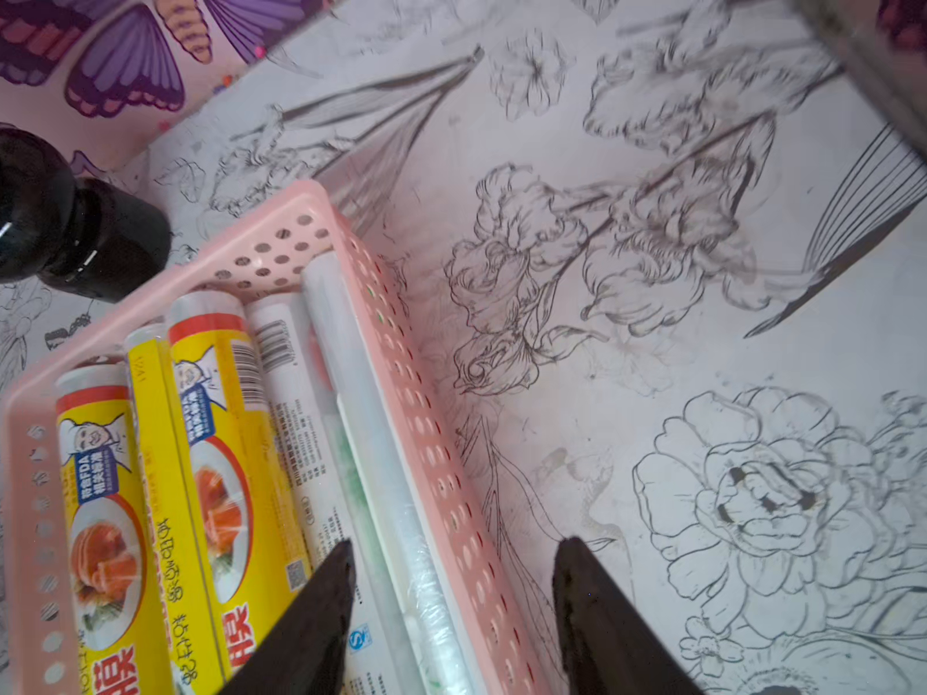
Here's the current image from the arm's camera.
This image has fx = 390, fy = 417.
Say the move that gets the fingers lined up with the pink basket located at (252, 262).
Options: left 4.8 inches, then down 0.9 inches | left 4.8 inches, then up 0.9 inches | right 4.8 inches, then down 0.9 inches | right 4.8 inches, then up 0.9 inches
left 4.8 inches, then up 0.9 inches

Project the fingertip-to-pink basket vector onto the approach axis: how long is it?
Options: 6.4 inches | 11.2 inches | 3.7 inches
6.4 inches

